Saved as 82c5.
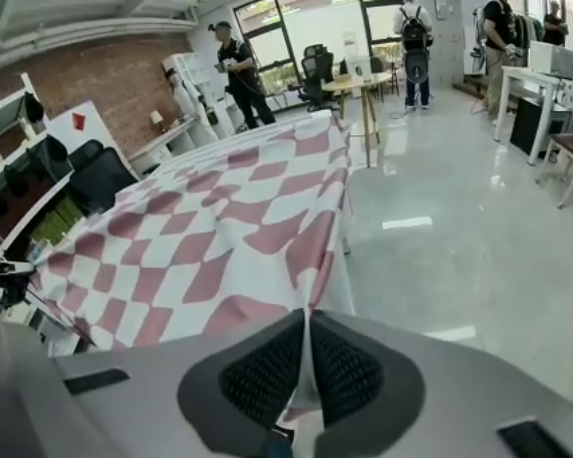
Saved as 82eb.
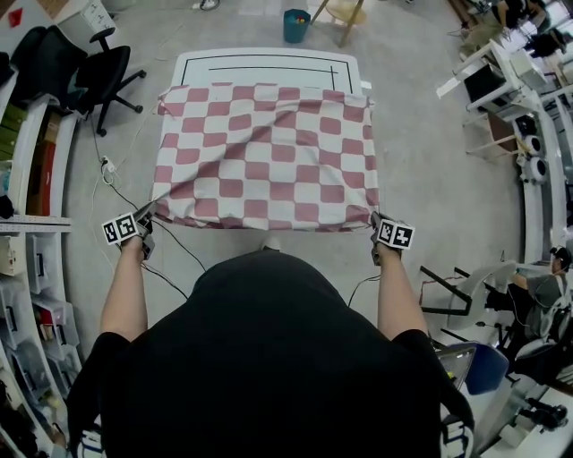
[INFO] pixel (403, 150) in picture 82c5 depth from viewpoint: 1.89 m.
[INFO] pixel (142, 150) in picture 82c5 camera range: 2.48 m.
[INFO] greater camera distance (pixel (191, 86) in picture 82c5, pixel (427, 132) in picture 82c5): Pixel (191, 86) in picture 82c5.
